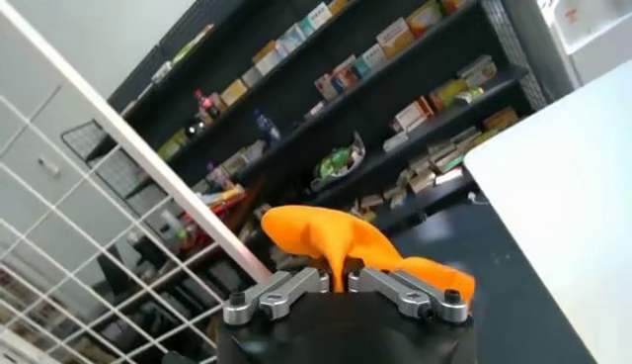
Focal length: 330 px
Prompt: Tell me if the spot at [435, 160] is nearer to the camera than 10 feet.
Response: Yep

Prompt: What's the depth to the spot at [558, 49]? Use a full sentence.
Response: The camera sees the spot at [558, 49] at a depth of 4.2 feet.

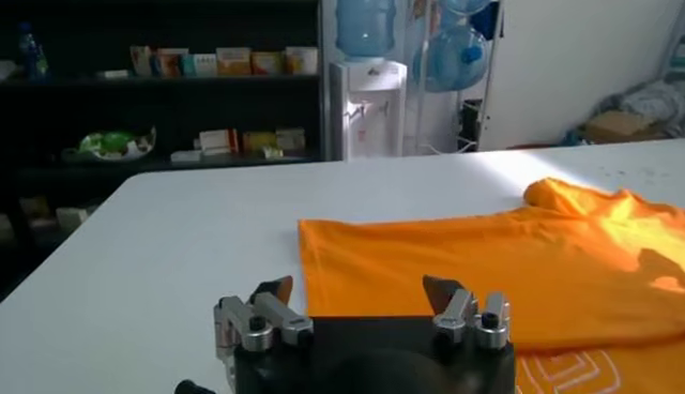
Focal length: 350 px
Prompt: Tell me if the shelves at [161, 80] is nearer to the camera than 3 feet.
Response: Nope

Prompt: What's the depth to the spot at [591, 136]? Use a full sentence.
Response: The camera sees the spot at [591, 136] at a depth of 6.9 feet.

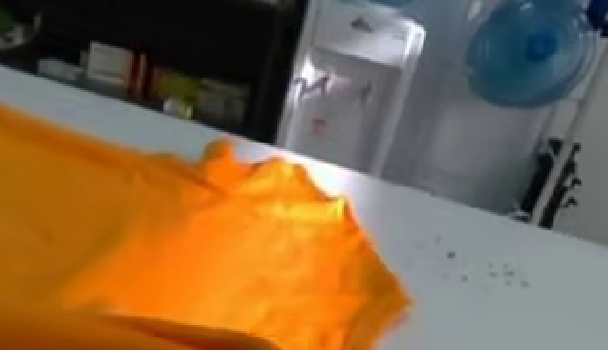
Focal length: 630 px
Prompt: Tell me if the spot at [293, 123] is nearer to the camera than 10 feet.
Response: Yep

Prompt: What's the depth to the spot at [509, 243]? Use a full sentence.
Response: The camera sees the spot at [509, 243] at a depth of 2.3 feet.

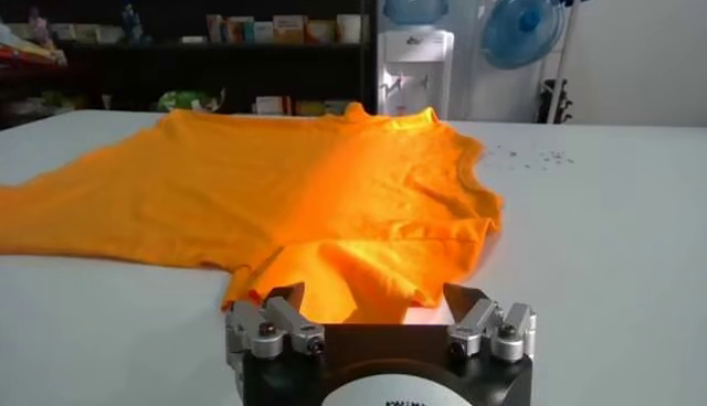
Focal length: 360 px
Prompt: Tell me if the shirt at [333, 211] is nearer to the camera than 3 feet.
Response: Yep

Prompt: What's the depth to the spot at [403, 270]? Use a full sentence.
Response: The camera sees the spot at [403, 270] at a depth of 0.9 feet.

